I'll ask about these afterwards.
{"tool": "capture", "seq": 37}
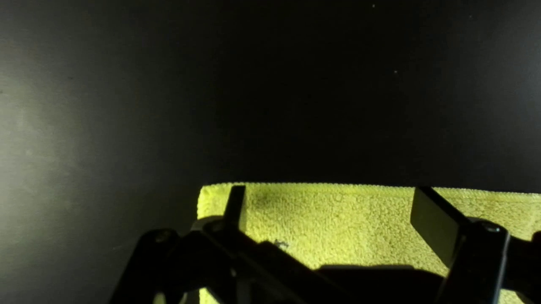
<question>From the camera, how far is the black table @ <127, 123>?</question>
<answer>Relative to the camera, the black table @ <127, 123> sits at a depth of 154 millimeters.</answer>
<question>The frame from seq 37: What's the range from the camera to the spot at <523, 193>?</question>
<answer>The spot at <523, 193> is at a depth of 200 millimeters.</answer>
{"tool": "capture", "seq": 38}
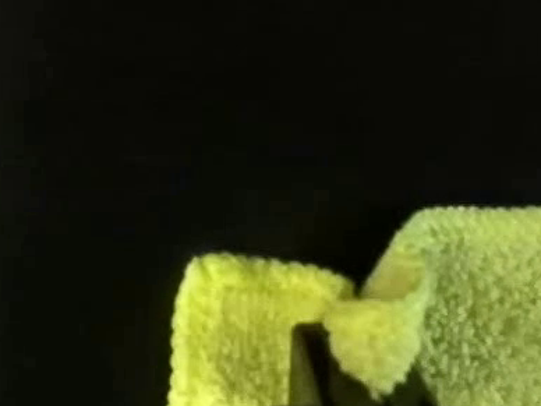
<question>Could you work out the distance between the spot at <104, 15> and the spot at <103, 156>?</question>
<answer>The spot at <103, 156> lies at a distance from the spot at <104, 15> of about 23 millimeters.</answer>
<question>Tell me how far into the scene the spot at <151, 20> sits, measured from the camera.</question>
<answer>The spot at <151, 20> has a depth from the camera of 164 millimeters.</answer>
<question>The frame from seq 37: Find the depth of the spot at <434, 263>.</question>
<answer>Judging by eye, the spot at <434, 263> is 190 millimeters from the camera.</answer>
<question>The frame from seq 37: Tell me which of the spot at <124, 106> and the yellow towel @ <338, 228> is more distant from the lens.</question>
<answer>Of the two, the spot at <124, 106> and the yellow towel @ <338, 228>, the farther is the yellow towel @ <338, 228>.</answer>
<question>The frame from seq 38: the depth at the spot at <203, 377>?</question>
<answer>From where the picture was taken, the spot at <203, 377> is about 176 millimeters away.</answer>
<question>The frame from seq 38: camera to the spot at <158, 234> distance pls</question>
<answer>Along the camera's viewing axis, the spot at <158, 234> is 174 millimeters out.</answer>
